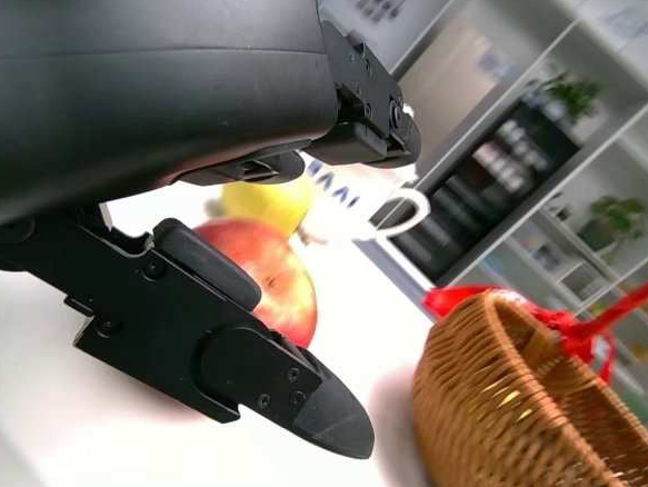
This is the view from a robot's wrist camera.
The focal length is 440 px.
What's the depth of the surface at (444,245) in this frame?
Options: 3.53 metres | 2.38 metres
3.53 metres
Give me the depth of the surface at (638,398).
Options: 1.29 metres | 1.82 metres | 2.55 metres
2.55 metres
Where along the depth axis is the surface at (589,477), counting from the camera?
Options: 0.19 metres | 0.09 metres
0.19 metres
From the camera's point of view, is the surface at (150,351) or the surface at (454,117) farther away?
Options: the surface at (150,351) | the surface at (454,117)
the surface at (454,117)
